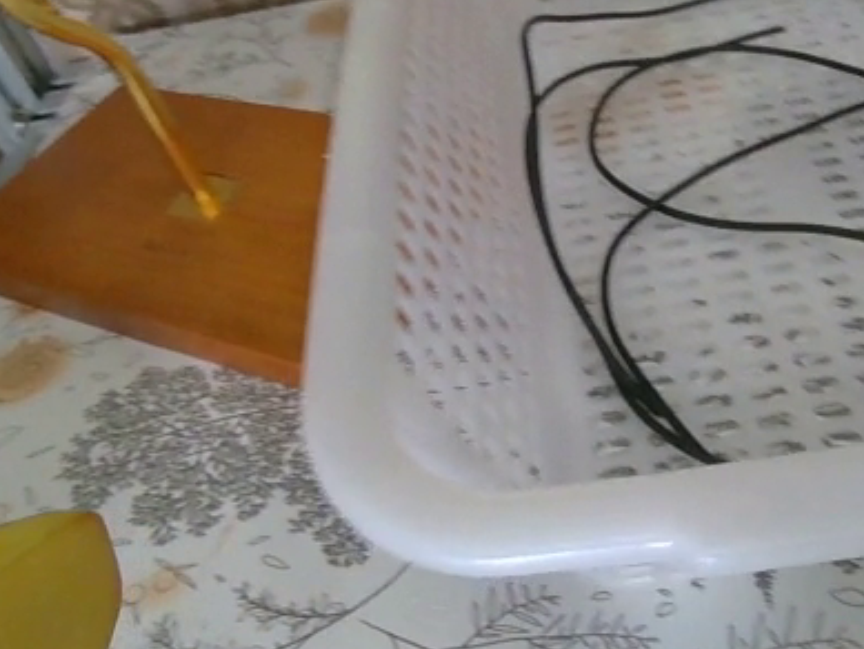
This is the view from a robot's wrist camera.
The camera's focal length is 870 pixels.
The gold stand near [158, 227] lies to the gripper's left.
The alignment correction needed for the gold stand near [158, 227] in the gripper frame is 149 millimeters to the left and 76 millimeters down.
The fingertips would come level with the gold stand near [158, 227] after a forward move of 237 millimeters.
